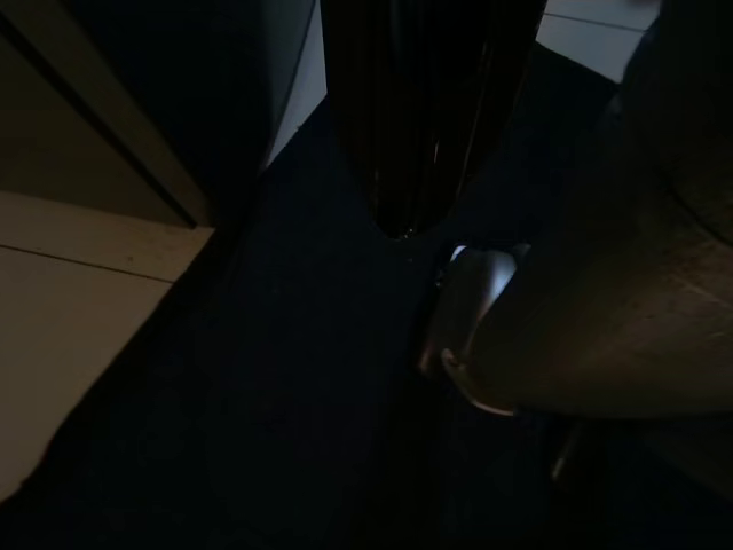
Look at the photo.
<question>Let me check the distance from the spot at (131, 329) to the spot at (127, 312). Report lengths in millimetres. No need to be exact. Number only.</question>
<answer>27</answer>
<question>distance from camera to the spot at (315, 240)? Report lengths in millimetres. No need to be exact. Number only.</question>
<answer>661</answer>
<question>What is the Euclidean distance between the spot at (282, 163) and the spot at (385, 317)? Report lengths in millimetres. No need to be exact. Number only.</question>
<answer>287</answer>
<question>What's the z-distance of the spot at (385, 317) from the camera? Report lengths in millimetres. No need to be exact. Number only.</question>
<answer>626</answer>
